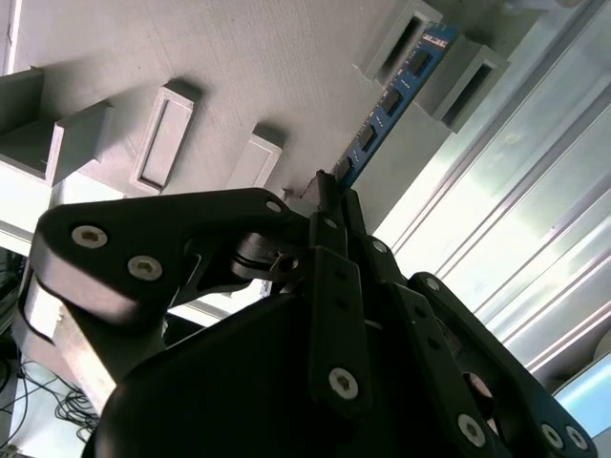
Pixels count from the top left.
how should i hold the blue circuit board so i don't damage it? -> gently by its edges, without touching the chips
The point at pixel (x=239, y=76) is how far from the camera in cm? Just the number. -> 18.2
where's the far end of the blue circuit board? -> it's next to the grey slotted blocks, between the two of them.
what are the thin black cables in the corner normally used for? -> carrying power or signals
